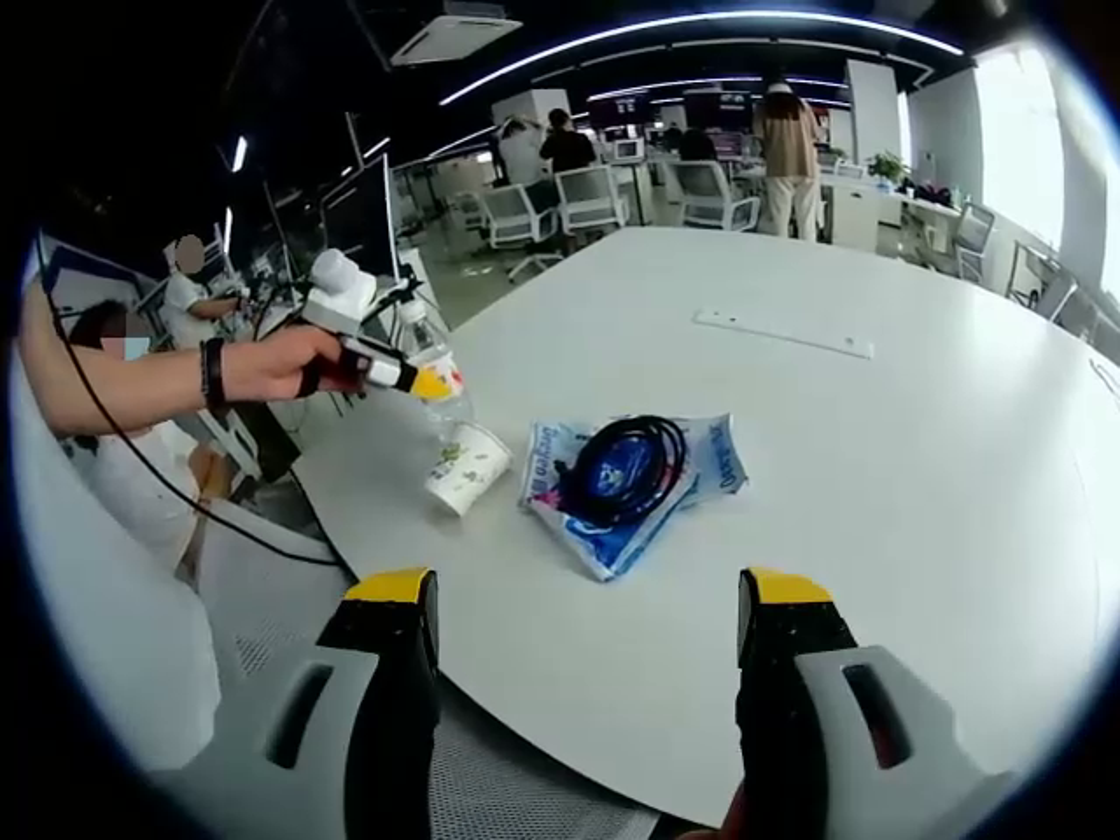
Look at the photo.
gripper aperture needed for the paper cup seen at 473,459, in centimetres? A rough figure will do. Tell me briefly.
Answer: Around 6 centimetres across.
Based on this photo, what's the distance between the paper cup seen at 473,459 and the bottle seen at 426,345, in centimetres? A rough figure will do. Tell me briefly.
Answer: Roughly 14 centimetres in a straight line.
